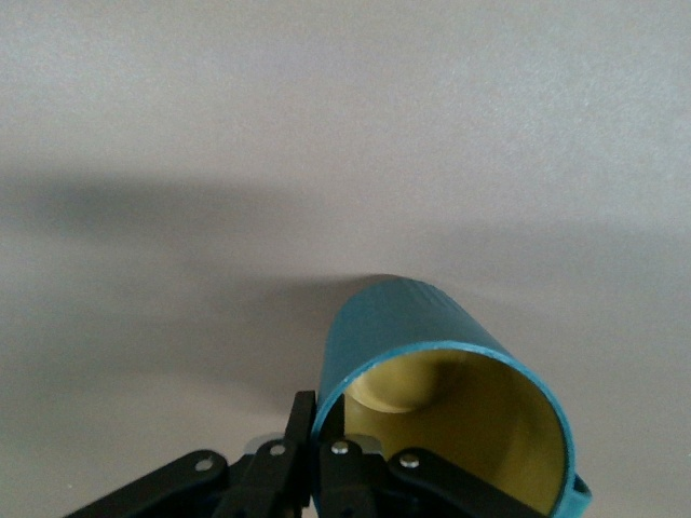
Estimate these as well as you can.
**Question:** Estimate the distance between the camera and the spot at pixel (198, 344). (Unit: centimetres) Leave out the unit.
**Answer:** 23.2

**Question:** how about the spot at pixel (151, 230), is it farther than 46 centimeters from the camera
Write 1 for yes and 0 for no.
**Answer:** 0

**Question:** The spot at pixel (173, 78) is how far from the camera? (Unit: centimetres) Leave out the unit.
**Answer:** 19.6

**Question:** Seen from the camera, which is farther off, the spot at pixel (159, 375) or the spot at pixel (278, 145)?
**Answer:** spot at pixel (159, 375)

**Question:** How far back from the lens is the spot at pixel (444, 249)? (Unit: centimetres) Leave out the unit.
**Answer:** 21.8

